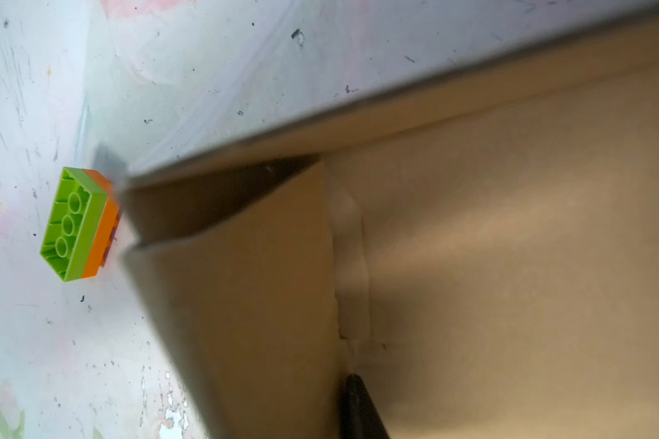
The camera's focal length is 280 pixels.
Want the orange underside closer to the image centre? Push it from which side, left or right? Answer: left
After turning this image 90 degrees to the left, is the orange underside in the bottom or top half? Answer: bottom
